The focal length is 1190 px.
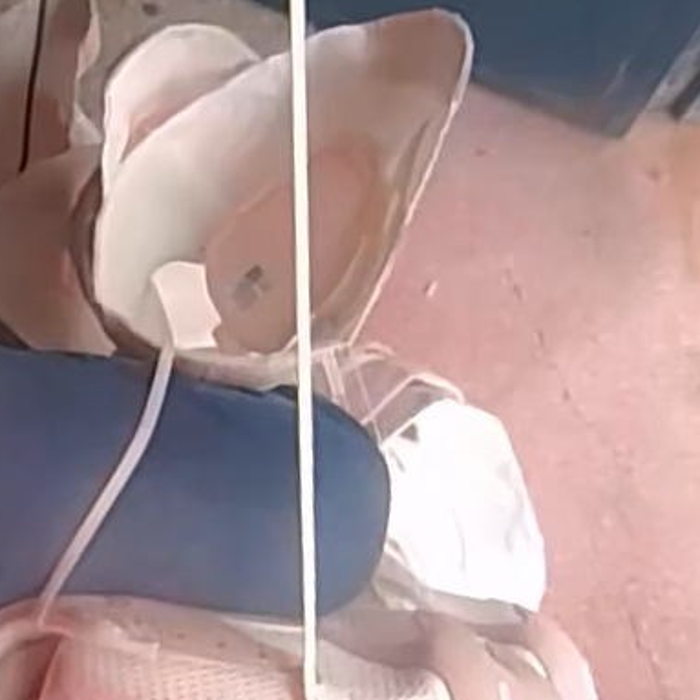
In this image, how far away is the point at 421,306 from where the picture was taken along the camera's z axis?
100.5 centimetres

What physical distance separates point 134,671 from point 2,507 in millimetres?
84

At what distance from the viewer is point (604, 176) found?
1.071 m

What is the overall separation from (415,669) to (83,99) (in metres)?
0.448

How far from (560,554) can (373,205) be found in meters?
0.481

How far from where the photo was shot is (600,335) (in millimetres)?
1034

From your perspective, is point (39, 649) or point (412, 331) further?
point (412, 331)

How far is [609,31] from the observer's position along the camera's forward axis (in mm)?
977

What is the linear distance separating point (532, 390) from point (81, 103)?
44.5 centimetres

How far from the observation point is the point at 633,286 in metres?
1.054

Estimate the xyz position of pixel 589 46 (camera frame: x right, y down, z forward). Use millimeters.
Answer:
(195, -249, 1000)

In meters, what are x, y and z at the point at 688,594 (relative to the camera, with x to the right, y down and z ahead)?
(0.263, 0.192, 0.975)

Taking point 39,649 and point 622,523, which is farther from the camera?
point 622,523

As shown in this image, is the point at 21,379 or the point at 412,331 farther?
the point at 412,331

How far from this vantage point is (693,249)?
107.5 centimetres

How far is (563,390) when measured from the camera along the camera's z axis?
3.319ft

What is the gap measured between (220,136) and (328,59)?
0.223 ft

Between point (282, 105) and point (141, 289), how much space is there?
4.78 inches

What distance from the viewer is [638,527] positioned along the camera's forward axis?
3.229ft

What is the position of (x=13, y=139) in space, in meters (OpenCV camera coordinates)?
(-0.221, -0.138, 0.766)

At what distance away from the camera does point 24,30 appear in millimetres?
748
